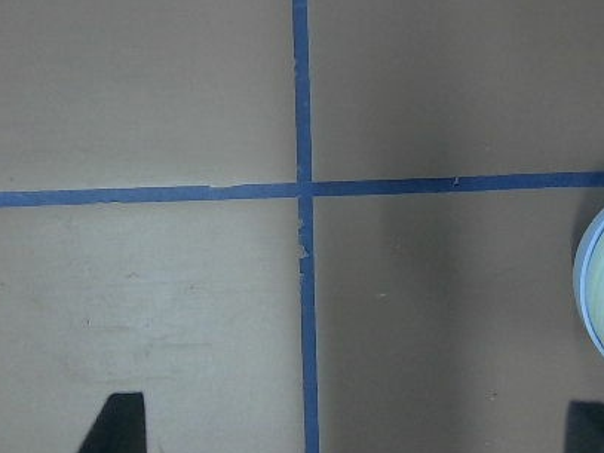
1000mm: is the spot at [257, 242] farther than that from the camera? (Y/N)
N.
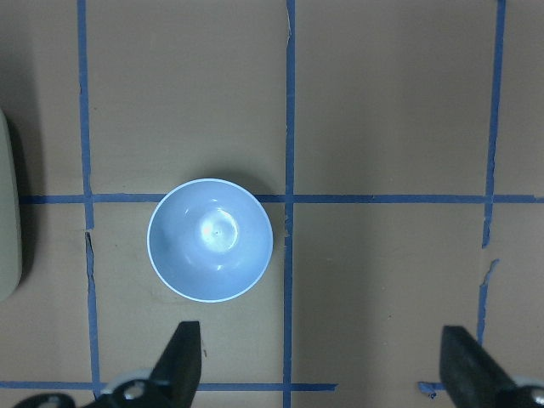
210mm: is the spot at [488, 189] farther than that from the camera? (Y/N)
Y.
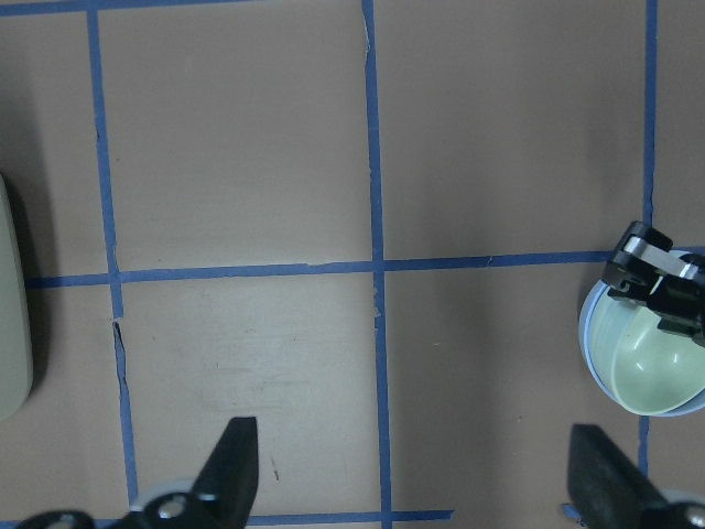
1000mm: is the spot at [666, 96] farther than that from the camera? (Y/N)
N.
